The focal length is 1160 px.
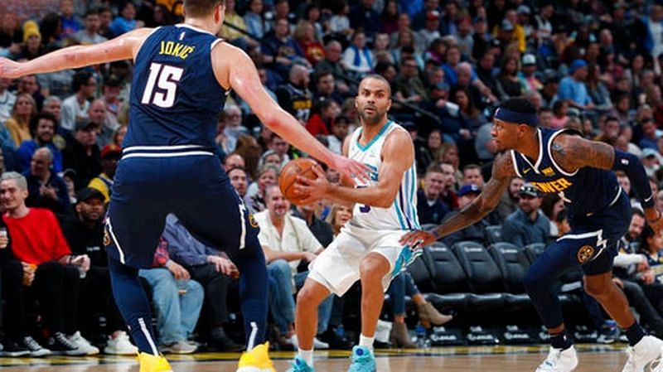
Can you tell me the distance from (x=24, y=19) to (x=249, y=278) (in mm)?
9556

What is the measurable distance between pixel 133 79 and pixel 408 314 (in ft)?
24.3

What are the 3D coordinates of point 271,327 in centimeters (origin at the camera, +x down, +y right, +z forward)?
(144, -61, 1175)

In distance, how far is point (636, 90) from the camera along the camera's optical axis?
22328 millimetres

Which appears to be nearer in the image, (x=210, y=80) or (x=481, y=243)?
(x=210, y=80)

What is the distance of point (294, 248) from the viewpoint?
12.0 metres

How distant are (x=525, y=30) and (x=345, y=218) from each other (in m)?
11.3

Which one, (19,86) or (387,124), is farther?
(19,86)

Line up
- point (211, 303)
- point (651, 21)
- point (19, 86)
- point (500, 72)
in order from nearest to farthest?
point (211, 303) → point (19, 86) → point (500, 72) → point (651, 21)

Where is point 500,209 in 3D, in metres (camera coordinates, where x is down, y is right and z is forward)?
(0.31, 2.23, 15.32)

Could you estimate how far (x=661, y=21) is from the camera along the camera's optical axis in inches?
934

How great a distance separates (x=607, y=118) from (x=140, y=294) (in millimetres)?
13729

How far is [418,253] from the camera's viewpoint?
848cm

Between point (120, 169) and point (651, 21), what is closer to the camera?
point (120, 169)

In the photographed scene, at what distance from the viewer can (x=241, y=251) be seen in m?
6.30

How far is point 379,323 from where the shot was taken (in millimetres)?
12203

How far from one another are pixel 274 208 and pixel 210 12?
566 cm

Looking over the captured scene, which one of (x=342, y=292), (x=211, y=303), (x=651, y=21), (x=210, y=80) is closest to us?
(x=210, y=80)

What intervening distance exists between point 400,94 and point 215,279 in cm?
724

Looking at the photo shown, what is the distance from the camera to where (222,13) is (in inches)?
251

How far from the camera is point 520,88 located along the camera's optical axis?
19.7m

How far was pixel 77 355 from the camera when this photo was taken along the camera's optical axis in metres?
10.6

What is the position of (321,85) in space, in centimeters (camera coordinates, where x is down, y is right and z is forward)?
(-142, -15, 1636)
